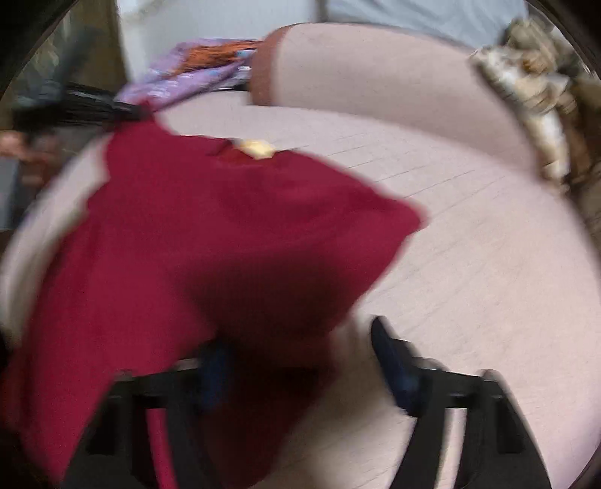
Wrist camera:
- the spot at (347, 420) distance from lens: 4.3 inches
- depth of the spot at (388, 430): 4.1 inches
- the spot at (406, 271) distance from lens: 6.7 inches
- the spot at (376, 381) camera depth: 4.8 inches
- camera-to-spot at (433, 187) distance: 8.9 inches
